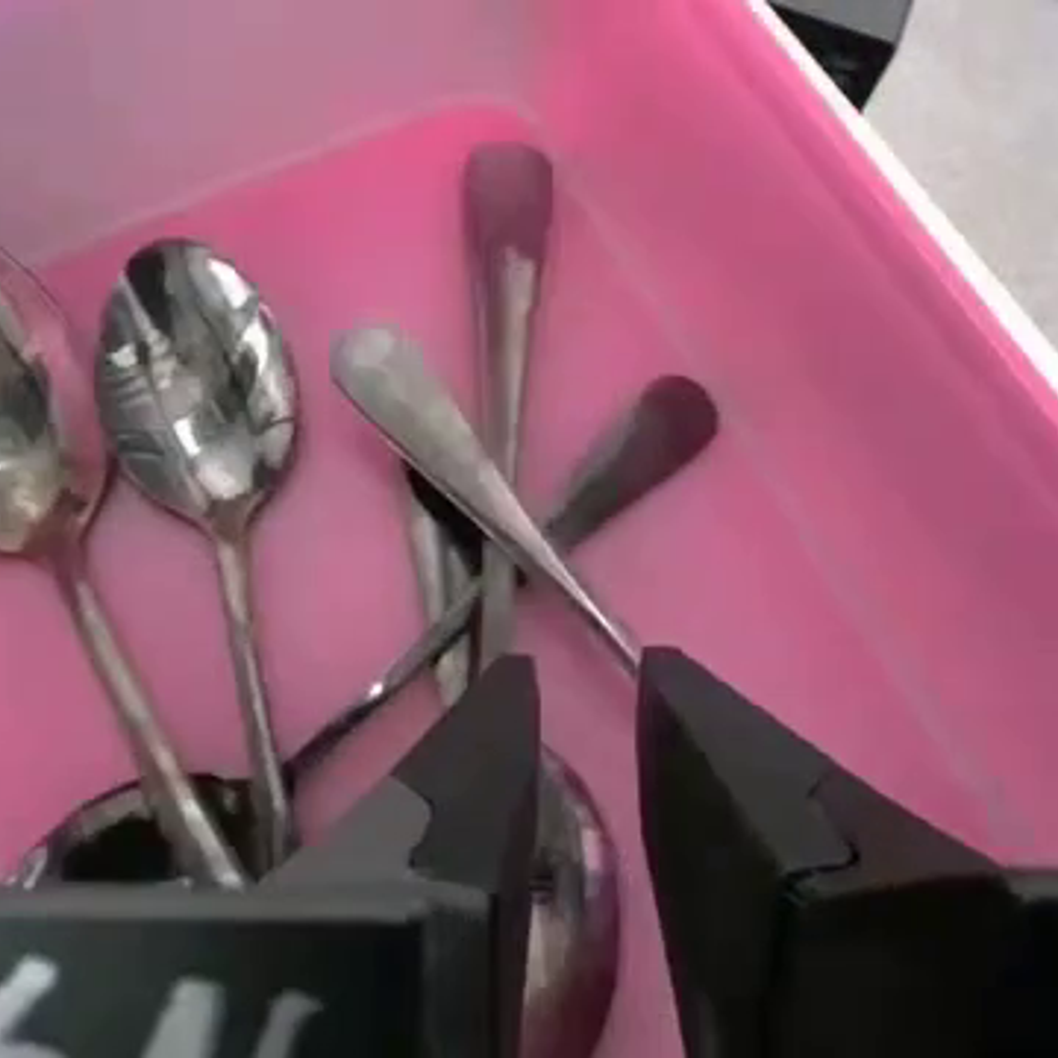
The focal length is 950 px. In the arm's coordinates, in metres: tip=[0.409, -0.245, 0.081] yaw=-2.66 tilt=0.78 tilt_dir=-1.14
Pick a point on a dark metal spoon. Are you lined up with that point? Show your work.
Dark metal spoon: pixel (465, 468)
Going straight down, the gripper lands at: (519, 793)
Error right in the image ≈ -0.011 m
Error up in the image ≈ 0.058 m
Image right, in the arm's axes = (cos(yaw), sin(yaw)) = (cos(-2.66), sin(-2.66)) = (-0.886, -0.463)
Image up, in the arm's axes = (-sin(yaw), cos(yaw)) = (0.463, -0.886)
Move = error right × image right + error up × image up = -0.011 × (-0.886, -0.463) + 0.058 × (0.463, -0.886) = (0.037, -0.046) m
New position = tip + move = (0.409, -0.245) + (0.037, -0.046) = (0.446, -0.291) m
Length of the move = √(0.037² + (-0.046)²) = 0.059 m
Lined up (within 0.02 m)? 0.059 ≥ 0.02, so no
